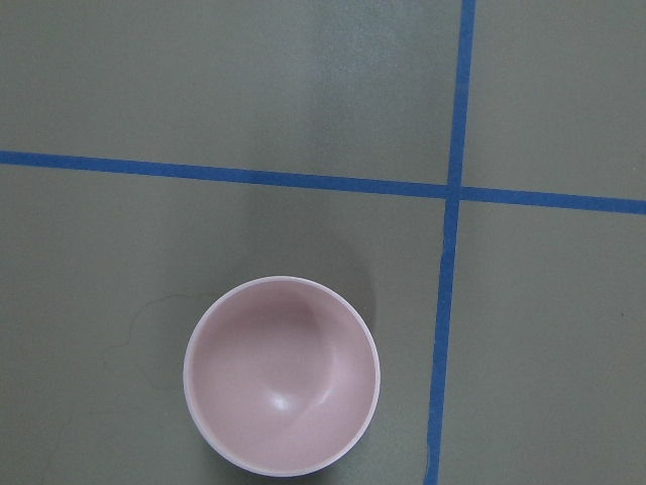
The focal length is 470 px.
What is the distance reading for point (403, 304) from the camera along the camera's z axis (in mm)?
348

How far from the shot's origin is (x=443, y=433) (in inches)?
13.46

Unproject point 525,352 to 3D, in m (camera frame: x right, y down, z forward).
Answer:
(0.149, 0.082, 0.342)

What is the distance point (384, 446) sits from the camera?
0.345 m

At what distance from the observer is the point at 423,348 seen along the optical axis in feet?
1.134

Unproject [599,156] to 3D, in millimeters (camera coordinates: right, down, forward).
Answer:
(205, -63, 346)

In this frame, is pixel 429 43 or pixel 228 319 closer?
pixel 228 319

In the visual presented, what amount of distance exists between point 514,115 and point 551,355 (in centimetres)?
18.0

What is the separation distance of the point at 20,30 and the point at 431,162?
0.339 metres

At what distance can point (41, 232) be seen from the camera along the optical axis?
360 mm

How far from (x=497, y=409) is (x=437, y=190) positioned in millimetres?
167

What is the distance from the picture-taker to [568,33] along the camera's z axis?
1.149 ft

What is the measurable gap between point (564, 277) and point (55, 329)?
1.266ft

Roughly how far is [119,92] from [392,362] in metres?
0.294

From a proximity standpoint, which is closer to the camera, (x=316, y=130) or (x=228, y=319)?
(x=228, y=319)

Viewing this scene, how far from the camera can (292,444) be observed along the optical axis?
12.20 inches

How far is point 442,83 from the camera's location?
0.353m

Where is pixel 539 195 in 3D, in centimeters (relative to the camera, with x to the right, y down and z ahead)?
(16.1, -3.4, 34.6)

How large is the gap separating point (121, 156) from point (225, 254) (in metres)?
0.111

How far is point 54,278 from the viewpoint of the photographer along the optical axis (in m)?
0.358

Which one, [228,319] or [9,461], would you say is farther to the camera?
[9,461]
